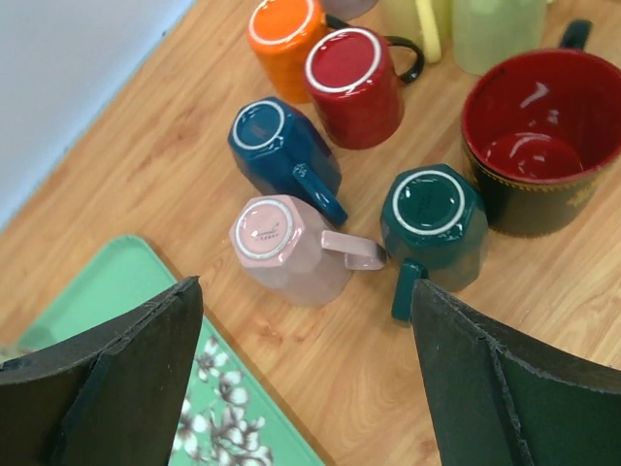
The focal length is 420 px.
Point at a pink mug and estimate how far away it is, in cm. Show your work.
Position in the image: (300, 257)
Opposite edges: (280, 293), (323, 218)
Apparent size = √((323 − 280)² + (293 − 218)²) = 86 px
Physical size ≈ 6.9 cm
Depth = focal length × physical size / apparent size = 420 × 6.9 / 86 = 33.7 cm
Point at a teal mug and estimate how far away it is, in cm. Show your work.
Position in the image: (434, 220)
Opposite edges: (385, 248), (486, 235)
Apparent size = √((486 − 385)² + (248 − 235)²) = 102 px
Physical size ≈ 7.0 cm
Depth = focal length × physical size / apparent size = 420 × 7.0 / 102 = 28.8 cm
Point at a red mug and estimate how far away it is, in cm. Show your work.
Position in the image: (354, 83)
Opposite edges: (332, 140), (377, 34)
Apparent size = √((377 − 332)² + (140 − 34)²) = 115 px
Physical size ≈ 10.5 cm
Depth = focal length × physical size / apparent size = 420 × 10.5 / 115 = 38.3 cm
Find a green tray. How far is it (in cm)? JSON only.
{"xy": [237, 431], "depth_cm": 38.3}
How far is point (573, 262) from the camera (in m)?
0.34
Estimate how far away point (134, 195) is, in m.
0.53
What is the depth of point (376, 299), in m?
0.38
